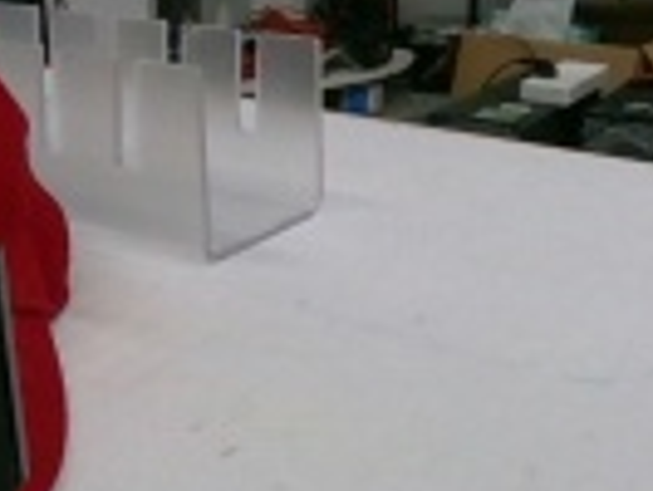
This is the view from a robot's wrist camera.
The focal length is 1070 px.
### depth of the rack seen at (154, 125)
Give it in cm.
About 35.5 centimeters.

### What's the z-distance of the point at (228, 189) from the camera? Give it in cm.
About 42.1 centimeters.

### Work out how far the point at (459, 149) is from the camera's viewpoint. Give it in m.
About 0.492 meters.

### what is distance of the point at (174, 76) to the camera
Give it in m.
About 0.343 meters.

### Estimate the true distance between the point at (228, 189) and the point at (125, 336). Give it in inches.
About 4.7 inches.

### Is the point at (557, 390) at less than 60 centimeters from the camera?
Yes.

